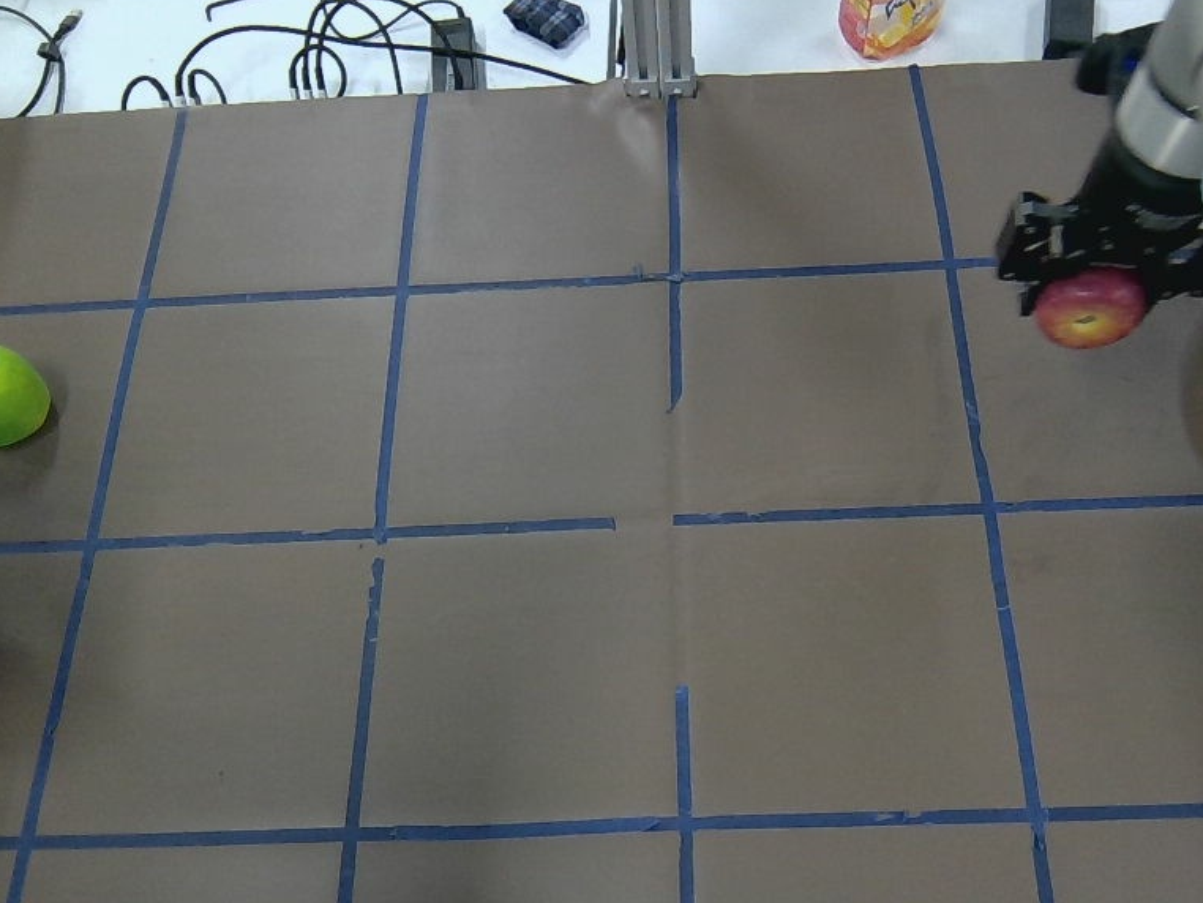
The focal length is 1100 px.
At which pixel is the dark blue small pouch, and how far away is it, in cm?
(553, 19), 120.6 cm
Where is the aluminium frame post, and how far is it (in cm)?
(657, 5), 97.6 cm
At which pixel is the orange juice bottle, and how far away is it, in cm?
(881, 13), 116.6 cm
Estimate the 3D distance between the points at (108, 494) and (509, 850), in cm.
46.1
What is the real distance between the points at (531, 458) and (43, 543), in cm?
40.7
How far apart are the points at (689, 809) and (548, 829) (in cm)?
10.2
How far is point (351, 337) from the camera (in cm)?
98.1
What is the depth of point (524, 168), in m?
1.045
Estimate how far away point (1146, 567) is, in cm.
84.4
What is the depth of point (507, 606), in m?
0.864
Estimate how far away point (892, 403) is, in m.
0.915
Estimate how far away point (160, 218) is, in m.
1.042
